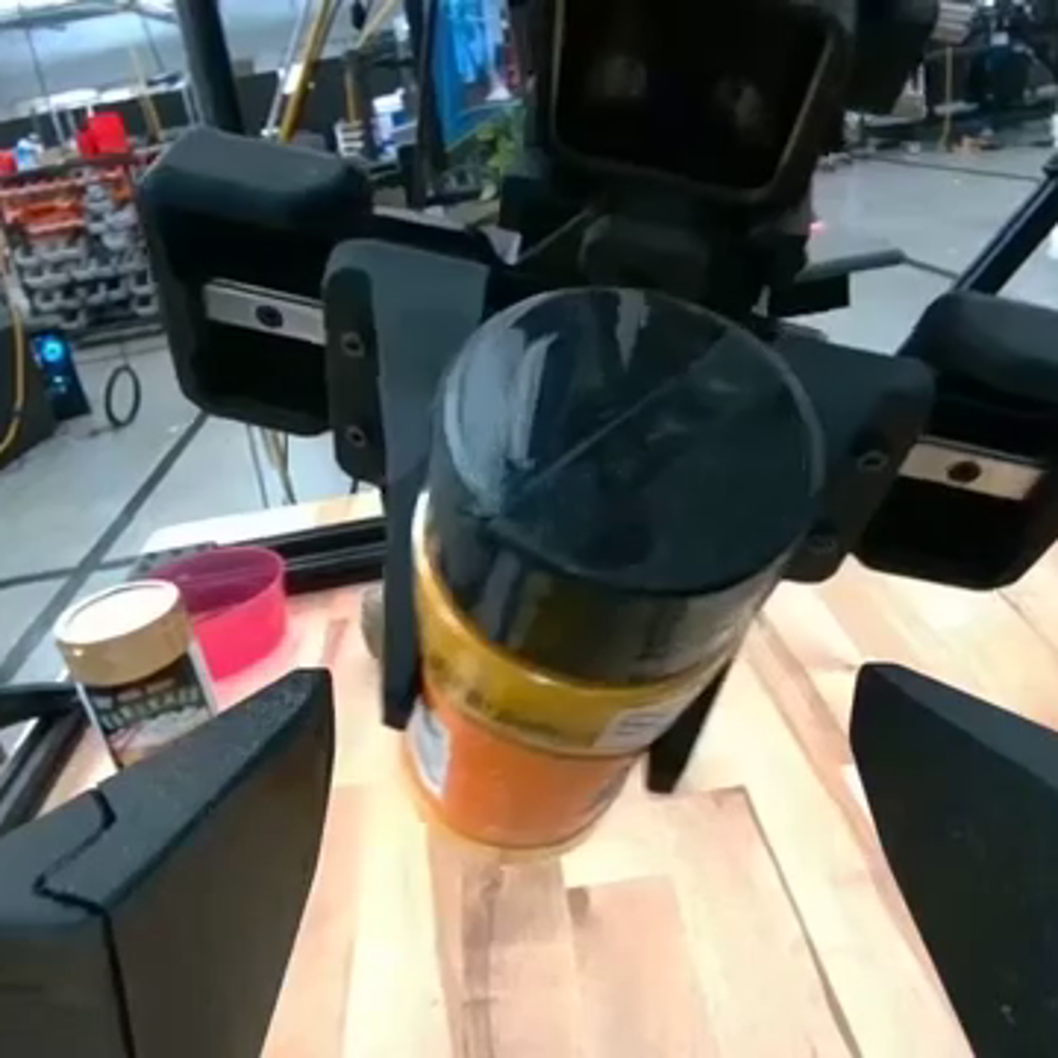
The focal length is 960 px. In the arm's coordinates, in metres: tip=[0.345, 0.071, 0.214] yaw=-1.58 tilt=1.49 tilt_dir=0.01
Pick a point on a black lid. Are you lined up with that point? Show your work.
Black lid: at (627, 427)
Where the gripper would land if it went straight down: (596, 704)
Offset right in the picture ≈ 0.008 m
Offset up in the picture ≈ 0.009 m
Picture right, in the arm's axes = (cos(yaw), sin(yaw)) = (cos(-1.58), sin(-1.58)) = (-0.009, -1.000)
Picture up, in the arm's axes = (-sin(yaw), cos(yaw)) = (1.000, -0.009)
Move = offset right · picture right + offset up · picture up = 0.008 · (-0.009, -1.000) + 0.009 · (1.000, -0.009) = (0.009, -0.008) m
Goal = tip + move = (0.345, 0.071) + (0.009, -0.008) = (0.354, 0.063) m
Length of the move = √(0.009² + (-0.008)²) = 0.012 m
Lined up (within 0.02 m)? 0.012 < 0.02, so yes
